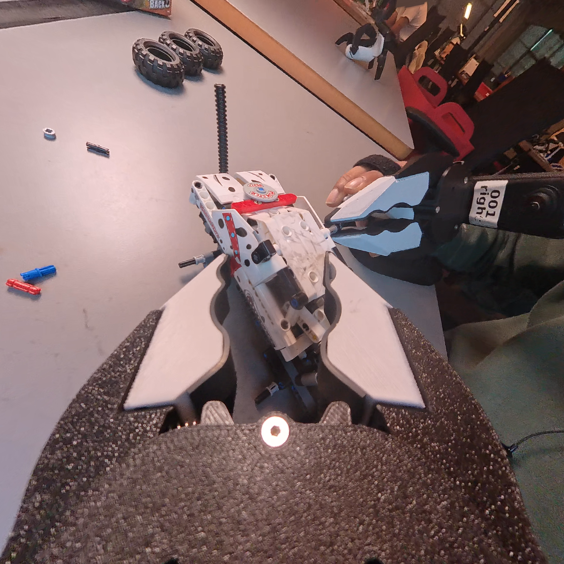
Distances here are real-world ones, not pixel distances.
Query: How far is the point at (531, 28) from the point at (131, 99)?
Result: 673.2 cm
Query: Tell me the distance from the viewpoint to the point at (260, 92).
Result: 40.7 cm
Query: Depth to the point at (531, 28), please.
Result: 381.5 cm
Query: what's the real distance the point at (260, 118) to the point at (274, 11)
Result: 43.3 cm
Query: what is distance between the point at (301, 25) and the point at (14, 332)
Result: 87.7 cm
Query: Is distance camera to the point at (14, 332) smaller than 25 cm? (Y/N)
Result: Y
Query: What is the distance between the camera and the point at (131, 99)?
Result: 25.9 cm
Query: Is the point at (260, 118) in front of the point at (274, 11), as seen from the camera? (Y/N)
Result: Y
